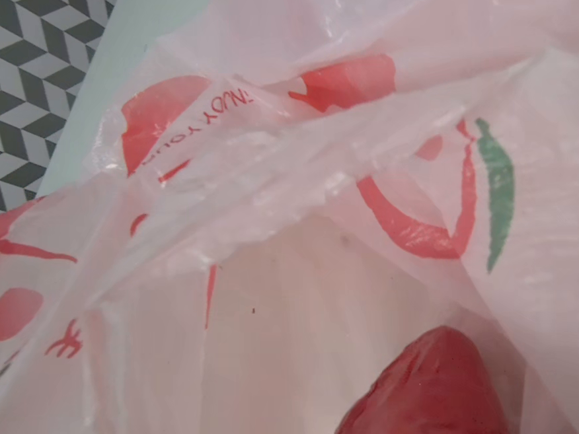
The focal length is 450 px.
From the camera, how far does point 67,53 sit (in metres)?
0.506

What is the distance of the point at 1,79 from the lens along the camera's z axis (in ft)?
1.575

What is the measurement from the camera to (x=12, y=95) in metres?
0.486

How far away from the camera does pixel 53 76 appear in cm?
50.2

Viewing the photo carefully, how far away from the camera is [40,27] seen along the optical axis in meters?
0.491

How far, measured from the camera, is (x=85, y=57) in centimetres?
51.4
